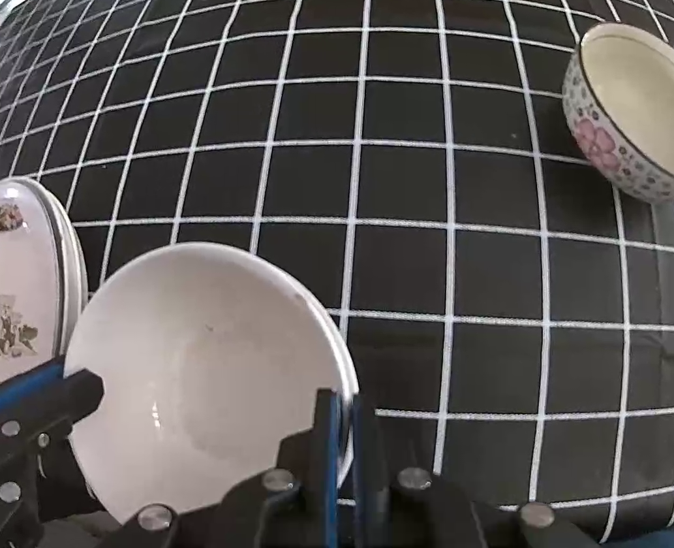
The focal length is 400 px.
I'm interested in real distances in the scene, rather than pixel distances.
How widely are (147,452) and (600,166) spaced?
0.807ft

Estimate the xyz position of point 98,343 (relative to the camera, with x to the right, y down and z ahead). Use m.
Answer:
(-0.093, 0.026, 0.134)

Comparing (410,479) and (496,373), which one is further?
(496,373)

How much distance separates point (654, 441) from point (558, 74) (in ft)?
0.739

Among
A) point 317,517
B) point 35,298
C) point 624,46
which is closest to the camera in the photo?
point 317,517

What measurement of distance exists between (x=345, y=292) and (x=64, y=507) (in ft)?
0.758

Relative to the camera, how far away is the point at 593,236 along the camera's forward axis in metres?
0.180

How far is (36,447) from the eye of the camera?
0.092 metres

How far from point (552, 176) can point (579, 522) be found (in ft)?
0.605

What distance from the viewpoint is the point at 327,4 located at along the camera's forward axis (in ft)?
0.779

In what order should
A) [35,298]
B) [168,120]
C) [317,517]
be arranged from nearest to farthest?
1. [317,517]
2. [35,298]
3. [168,120]

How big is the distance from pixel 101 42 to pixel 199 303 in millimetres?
300

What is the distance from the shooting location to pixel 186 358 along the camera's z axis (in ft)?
0.525

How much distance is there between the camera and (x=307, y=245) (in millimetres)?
199

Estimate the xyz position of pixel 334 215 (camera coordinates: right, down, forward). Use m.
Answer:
(-0.001, -0.029, 0.200)

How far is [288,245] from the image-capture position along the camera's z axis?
0.200 meters

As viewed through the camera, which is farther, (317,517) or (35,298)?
(35,298)

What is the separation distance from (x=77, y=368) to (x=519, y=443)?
196 millimetres

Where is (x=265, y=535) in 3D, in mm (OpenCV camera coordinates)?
(-13, 47, 60)

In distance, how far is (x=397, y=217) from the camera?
19.6 centimetres

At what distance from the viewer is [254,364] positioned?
0.508 feet

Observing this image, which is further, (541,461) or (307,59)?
(307,59)

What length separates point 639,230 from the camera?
176 millimetres
